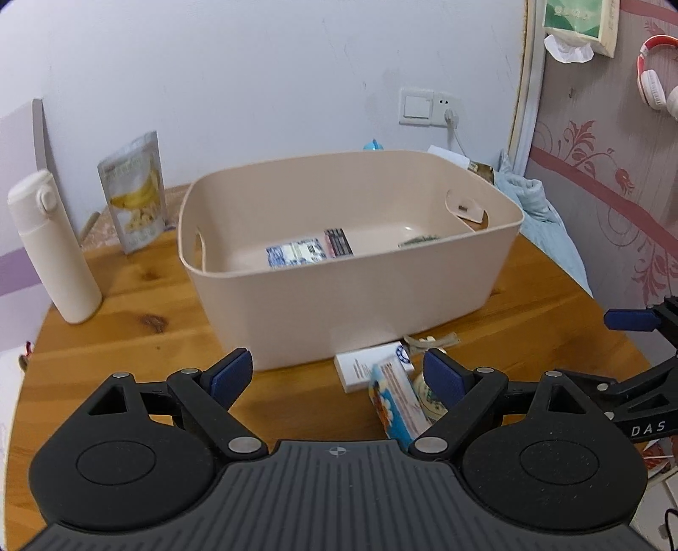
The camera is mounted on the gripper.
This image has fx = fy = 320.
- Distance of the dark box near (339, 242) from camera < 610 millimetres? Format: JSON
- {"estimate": true}
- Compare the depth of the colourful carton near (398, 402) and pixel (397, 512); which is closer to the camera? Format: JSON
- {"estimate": "pixel (397, 512)"}
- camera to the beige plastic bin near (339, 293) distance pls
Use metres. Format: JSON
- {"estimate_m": 0.208}
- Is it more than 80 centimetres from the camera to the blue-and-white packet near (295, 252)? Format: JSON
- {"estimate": false}
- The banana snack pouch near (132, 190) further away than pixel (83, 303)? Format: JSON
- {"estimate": true}
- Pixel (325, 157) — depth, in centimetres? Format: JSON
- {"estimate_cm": 35.5}
